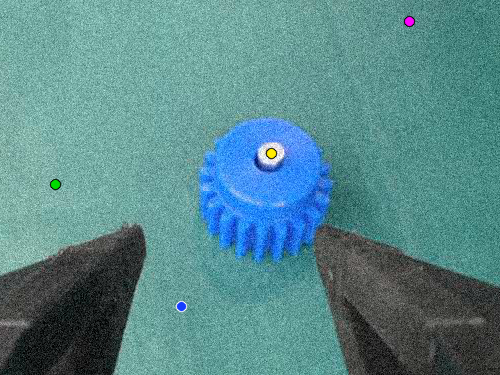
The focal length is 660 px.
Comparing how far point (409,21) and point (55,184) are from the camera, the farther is point (409,21).
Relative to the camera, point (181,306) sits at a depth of 31.2 centimeters.
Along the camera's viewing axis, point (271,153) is 30.3 centimeters out.
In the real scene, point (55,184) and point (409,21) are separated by 23.9 centimeters, point to point.
